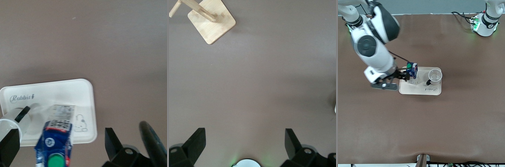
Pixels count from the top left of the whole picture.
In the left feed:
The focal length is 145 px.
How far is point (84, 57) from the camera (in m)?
0.435
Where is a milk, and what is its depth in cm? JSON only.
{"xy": [56, 140], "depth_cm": 29.3}
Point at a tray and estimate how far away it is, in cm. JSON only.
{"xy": [63, 88], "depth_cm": 45.9}
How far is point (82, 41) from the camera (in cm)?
42.6
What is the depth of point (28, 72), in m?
0.462
